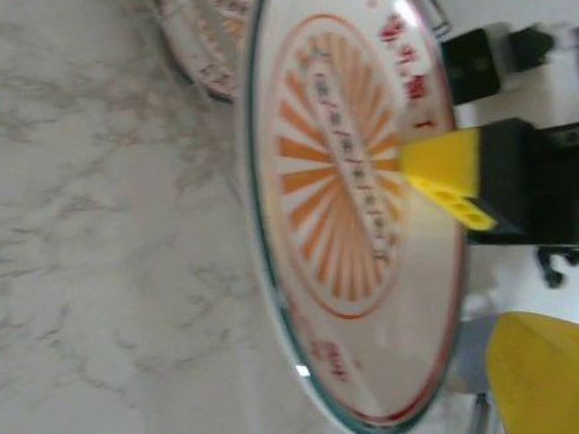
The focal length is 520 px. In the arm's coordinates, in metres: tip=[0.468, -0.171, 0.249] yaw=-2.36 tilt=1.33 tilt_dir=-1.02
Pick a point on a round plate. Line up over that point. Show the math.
Round plate: pixel (360, 258)
Spot straight below the gripper: left of the image
Error right in the image ≈ 0.106 m
Error up in the image ≈ 0.077 m
Image right, in the arm's axes = (cos(yaw), sin(yaw)) = (cos(-2.36), sin(-2.36)) = (-0.710, -0.704)
Image up, in the arm's axes = (-sin(yaw), cos(yaw)) = (0.704, -0.710)
Move = error right × image right + error up × image up = 0.106 × (-0.710, -0.704) + 0.077 × (0.704, -0.710) = (-0.021, -0.129) m
Target = tip + move = (0.468, -0.171) + (-0.021, -0.129) = (0.447, -0.300) m
Length of the move = √((-0.021)² + (-0.129)²) = 0.131 m
Lined up before the move (within 0.02 m)? 0.131 ≥ 0.02, so no
